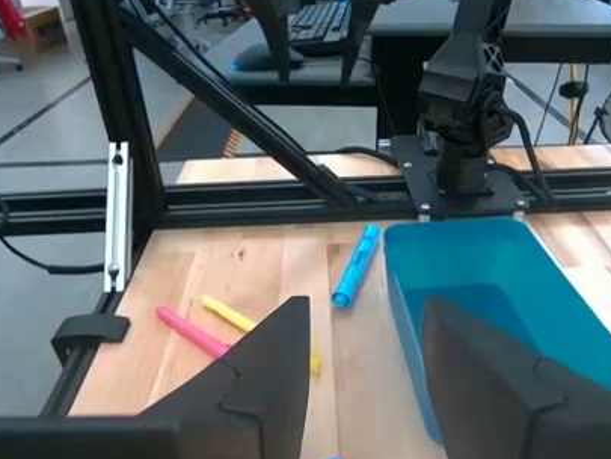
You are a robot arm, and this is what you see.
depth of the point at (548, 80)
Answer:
3.3 metres
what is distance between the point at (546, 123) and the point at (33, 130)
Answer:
3.3 metres
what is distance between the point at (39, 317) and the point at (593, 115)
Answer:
2.8 metres
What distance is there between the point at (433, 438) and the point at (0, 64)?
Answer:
5.4 metres
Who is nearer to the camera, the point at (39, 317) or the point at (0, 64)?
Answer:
the point at (39, 317)
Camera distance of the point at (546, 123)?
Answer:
2.8 metres
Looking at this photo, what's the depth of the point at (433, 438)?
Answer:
0.3 metres
